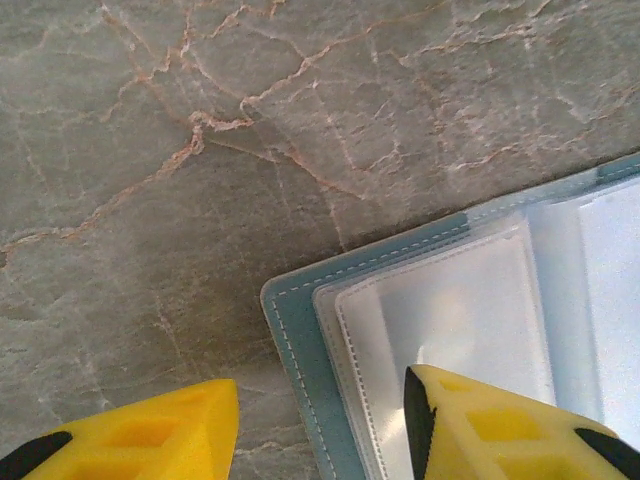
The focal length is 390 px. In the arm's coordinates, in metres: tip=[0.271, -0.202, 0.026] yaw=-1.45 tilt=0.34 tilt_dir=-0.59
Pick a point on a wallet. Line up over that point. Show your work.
Wallet: pixel (512, 294)
Spot straight below the gripper: (308, 356)
Error right in the image: about 0.059 m
Error up in the image: about 0.014 m
Image right, in the arm's axes = (cos(yaw), sin(yaw)) = (cos(-1.45), sin(-1.45)) = (0.121, -0.993)
Image up, in the arm's axes = (-sin(yaw), cos(yaw)) = (0.993, 0.121)
Move = error right * image right + error up * image up = 0.059 * (0.121, -0.993) + 0.014 * (0.993, 0.121) = (0.021, -0.057) m
Target = tip + move = (0.271, -0.202) + (0.021, -0.057) = (0.292, -0.259) m
Distance to move = sqrt(0.021^2 + (-0.057)^2) = 0.061 m
Lined up before the move (within 0.02 m)? 0.061 >= 0.02, so no
